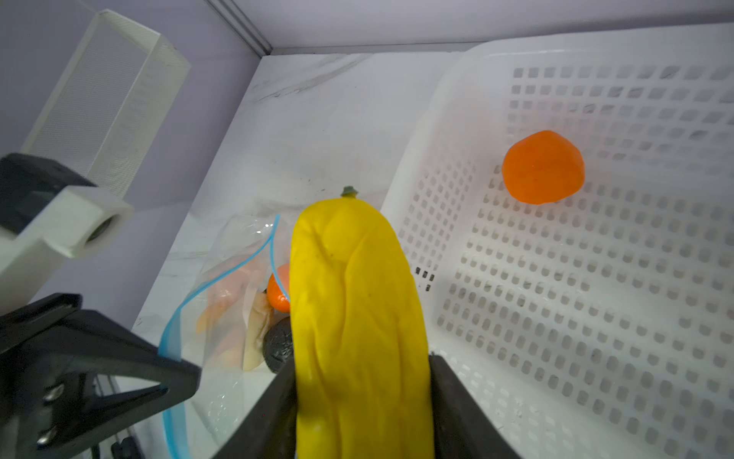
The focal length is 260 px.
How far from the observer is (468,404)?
6.8 centimetres

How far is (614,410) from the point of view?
7.53 inches

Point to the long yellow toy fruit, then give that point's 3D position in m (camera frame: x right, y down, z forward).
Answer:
(349, 302), at (-0.004, 0.023, 0.078)

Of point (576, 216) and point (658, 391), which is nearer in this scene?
point (658, 391)

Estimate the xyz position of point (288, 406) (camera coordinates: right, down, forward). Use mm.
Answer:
(-22, 50, 75)

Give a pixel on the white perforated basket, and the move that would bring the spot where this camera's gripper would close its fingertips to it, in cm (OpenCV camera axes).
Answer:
[421, 159], offset (4.8, -9.8, 11.4)

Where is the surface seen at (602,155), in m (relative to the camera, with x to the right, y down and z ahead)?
(0.207, -0.054, 0.222)

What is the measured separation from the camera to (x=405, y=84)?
0.37 metres

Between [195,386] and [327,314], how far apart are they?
0.480 feet

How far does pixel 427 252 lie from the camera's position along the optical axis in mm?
245

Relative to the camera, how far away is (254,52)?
0.60 m

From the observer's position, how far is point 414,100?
0.35 m

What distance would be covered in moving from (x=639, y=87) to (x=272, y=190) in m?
0.44

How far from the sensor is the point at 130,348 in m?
0.15

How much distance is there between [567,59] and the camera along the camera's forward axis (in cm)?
18.4

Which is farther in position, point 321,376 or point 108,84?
point 108,84

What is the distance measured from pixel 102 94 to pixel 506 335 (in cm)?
65.2

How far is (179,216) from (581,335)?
2.340 ft

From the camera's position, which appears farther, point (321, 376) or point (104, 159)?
point (104, 159)
